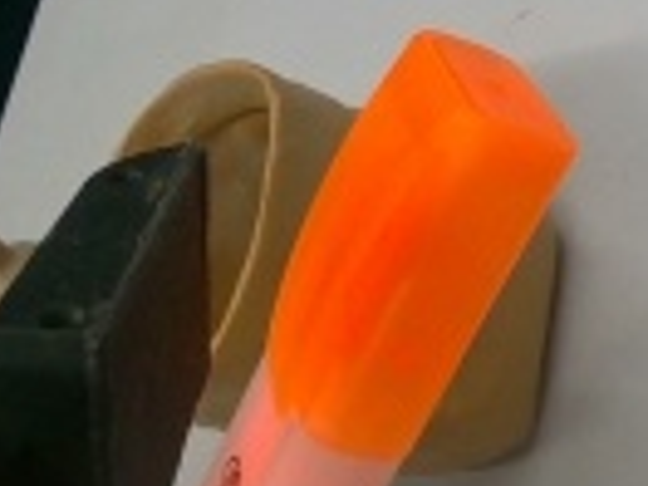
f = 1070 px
Please tell me the depth of pixel (424,66) as seen from the camera.
98 millimeters
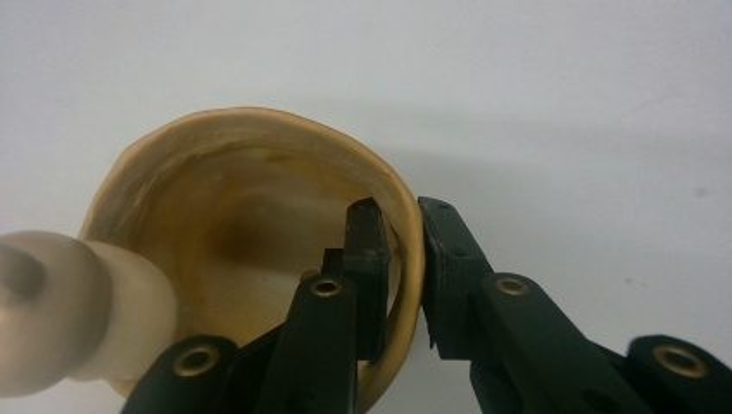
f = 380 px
Please tell me the depth of the tan cup seen at (259,214) as seen from the camera.
143 millimeters
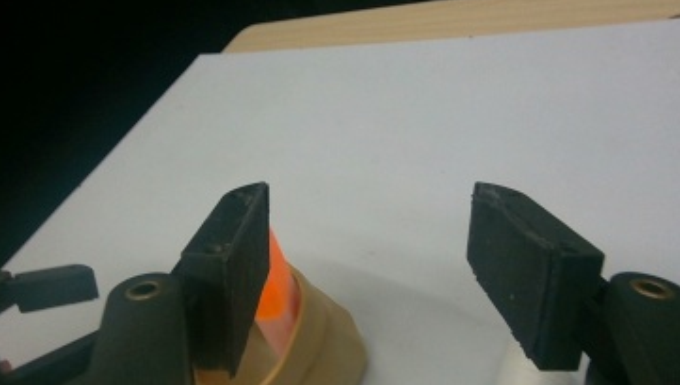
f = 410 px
Please tell me the depth of pixel (130,42) as seen from the camera.
1090 millimeters
